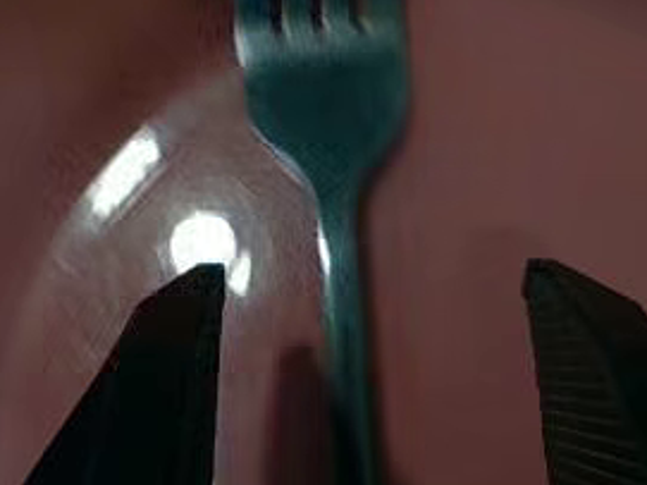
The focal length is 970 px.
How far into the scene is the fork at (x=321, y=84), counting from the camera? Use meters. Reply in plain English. 0.125 meters or so.
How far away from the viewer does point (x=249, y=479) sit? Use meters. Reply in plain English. About 0.119 meters from the camera.
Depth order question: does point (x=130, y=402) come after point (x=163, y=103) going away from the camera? No
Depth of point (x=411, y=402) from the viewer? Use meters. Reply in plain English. Its depth is about 0.117 meters.
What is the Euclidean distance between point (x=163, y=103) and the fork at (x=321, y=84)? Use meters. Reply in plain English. About 0.023 meters apart.
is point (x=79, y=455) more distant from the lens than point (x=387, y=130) No
